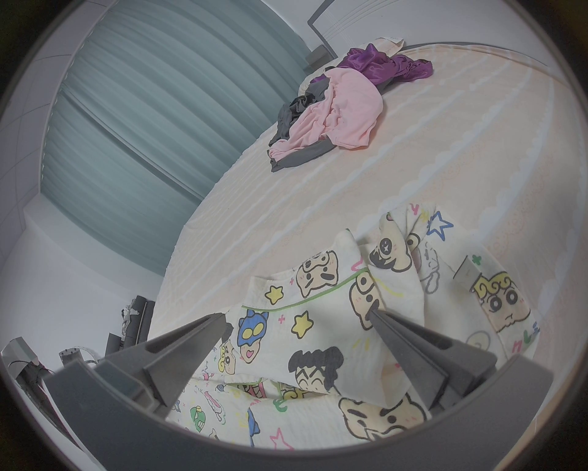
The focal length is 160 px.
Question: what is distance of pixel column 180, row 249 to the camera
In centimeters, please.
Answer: 85.7 centimeters

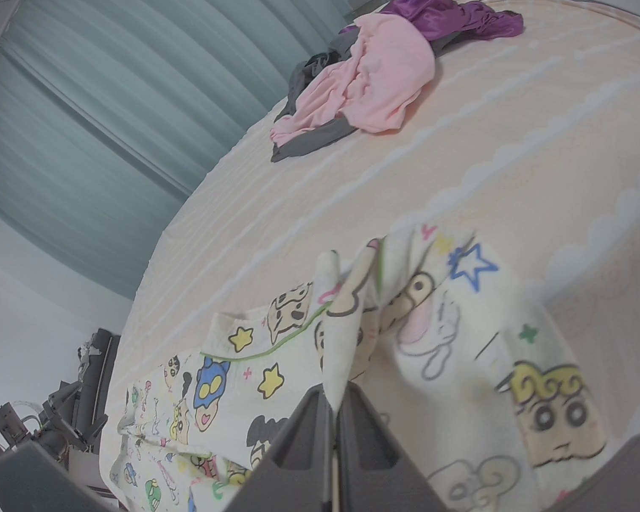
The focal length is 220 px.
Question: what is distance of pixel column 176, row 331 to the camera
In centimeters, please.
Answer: 29.9 centimeters

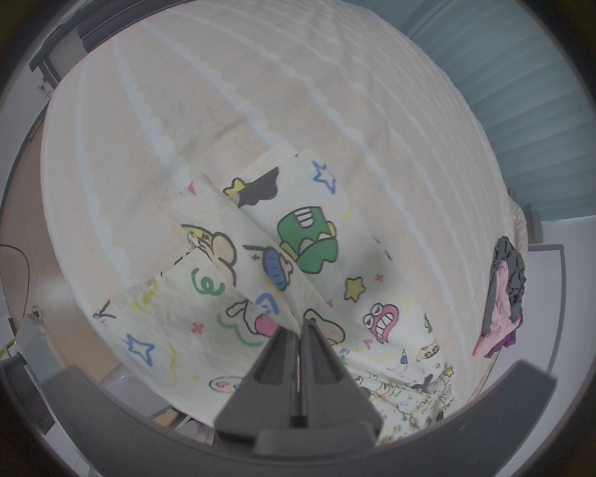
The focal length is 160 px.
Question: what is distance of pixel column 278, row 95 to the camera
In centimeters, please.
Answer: 12.3 centimeters

